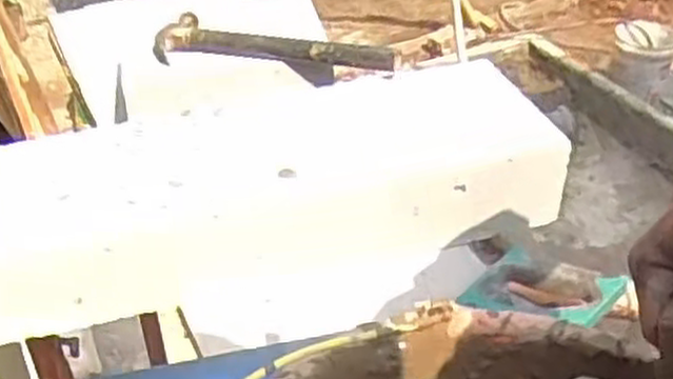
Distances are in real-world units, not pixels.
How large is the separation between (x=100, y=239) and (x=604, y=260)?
2366mm

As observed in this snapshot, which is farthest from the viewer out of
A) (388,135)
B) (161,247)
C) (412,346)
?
(388,135)

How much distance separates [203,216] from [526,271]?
0.305m

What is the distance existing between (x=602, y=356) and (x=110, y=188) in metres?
0.461

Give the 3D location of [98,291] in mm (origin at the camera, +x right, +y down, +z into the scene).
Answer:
(-217, 93, 754)

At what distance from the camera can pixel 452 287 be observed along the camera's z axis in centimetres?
84.5

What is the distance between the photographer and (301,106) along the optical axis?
2.913 feet

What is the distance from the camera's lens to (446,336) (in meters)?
0.514

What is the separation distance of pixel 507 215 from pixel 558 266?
0.091 metres

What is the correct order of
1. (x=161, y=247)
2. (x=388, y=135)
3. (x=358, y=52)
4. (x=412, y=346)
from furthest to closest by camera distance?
(x=358, y=52), (x=388, y=135), (x=161, y=247), (x=412, y=346)

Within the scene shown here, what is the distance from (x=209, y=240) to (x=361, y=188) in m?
0.148

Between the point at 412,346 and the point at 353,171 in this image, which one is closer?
the point at 412,346

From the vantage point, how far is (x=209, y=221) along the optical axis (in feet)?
2.502

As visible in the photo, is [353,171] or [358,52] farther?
[358,52]

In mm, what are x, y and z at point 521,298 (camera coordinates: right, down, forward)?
(166, 99, 764)

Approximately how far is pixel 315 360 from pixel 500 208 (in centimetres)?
43.0

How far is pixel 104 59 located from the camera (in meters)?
1.262

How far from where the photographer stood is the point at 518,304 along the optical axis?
76.5 centimetres

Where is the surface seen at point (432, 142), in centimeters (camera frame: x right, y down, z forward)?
(9.2, -4.3, 84.5)

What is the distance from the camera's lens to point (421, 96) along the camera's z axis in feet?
2.974

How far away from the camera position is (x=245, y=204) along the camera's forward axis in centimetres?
77.1

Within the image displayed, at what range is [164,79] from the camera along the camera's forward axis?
98.5 centimetres

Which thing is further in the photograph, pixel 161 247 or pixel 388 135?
pixel 388 135
